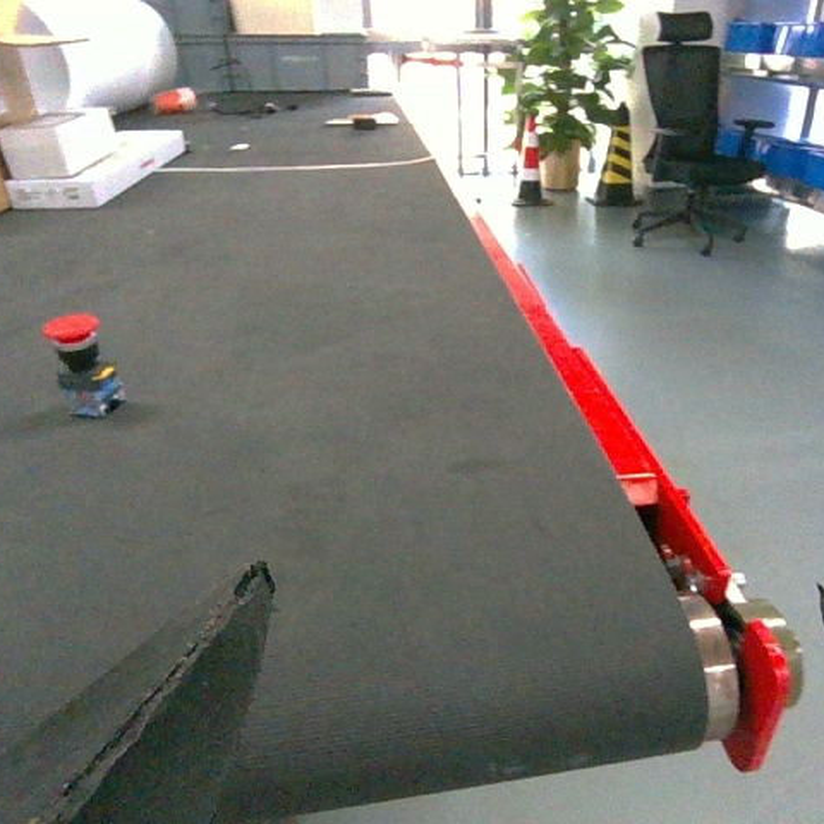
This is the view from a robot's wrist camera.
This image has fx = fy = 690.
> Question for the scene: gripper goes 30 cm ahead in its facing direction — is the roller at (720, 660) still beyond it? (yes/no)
No.
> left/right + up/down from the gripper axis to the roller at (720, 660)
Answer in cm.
Right 12.1 cm, down 23.6 cm.
